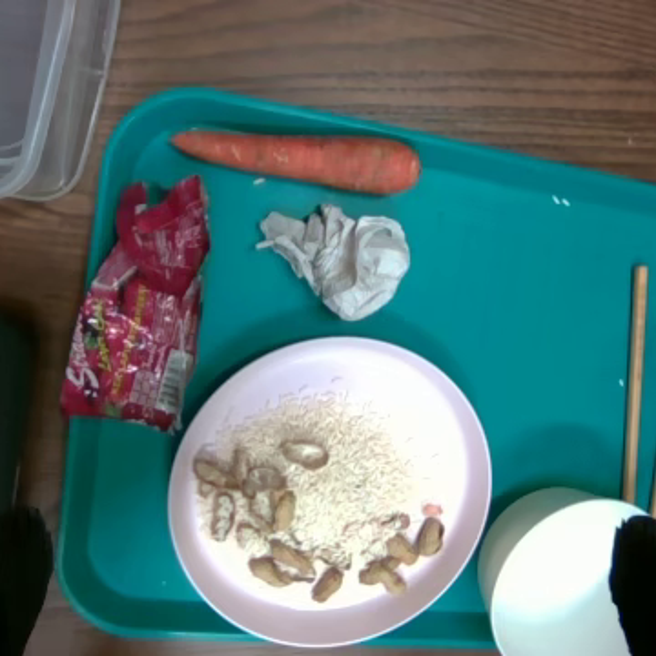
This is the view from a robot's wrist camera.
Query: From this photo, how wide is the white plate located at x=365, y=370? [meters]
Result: 0.186 meters or so.
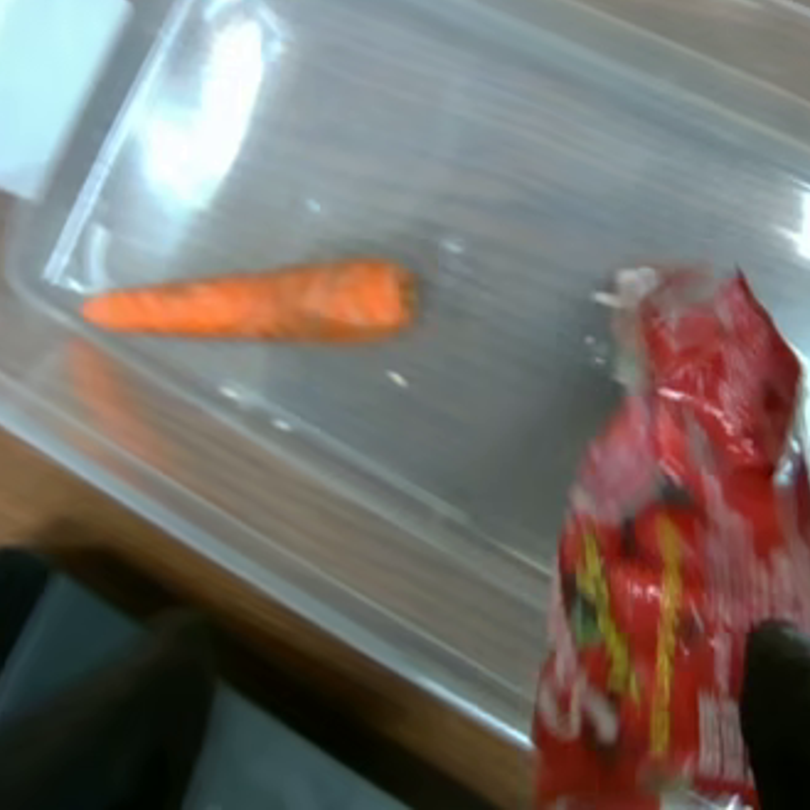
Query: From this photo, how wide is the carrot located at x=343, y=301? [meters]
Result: 0.022 meters or so.
